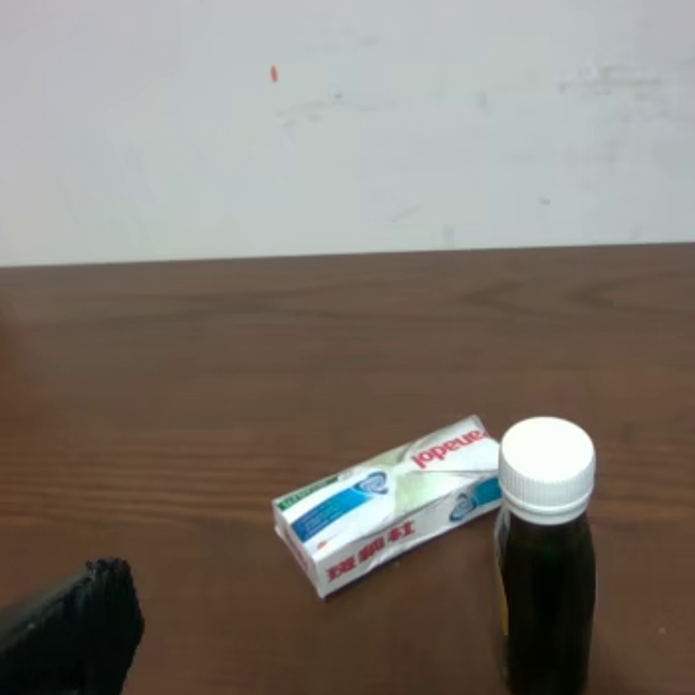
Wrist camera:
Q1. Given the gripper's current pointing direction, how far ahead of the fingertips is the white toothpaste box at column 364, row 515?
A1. 6.3 inches forward.

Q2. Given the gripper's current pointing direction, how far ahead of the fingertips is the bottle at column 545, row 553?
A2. 3.3 inches forward.

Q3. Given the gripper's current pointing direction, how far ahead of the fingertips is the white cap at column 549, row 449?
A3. 3.8 inches forward.

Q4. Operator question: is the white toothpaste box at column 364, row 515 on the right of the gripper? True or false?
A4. false

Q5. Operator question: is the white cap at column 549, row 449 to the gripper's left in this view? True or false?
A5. false

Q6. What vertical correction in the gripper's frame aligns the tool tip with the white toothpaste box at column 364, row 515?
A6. Shift 4.7 inches down.

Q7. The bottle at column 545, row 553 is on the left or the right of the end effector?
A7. Looks like right.

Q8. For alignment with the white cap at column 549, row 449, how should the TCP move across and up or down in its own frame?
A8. Shift 1.5 inches right and 1.6 inches down.

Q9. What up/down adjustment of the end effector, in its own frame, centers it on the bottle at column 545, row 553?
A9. It's 2.8 inches down.

